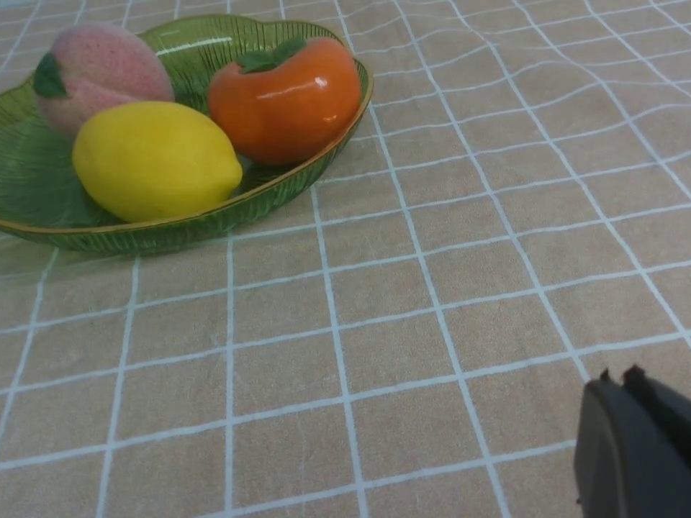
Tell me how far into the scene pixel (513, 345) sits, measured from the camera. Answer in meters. 0.278
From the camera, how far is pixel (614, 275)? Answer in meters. 0.301
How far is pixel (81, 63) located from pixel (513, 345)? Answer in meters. 0.292
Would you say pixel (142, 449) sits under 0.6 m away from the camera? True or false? true
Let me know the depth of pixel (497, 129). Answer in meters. 0.406
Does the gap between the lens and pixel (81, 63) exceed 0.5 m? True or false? false
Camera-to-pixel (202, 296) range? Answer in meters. 0.326
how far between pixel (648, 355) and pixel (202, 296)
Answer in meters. 0.206
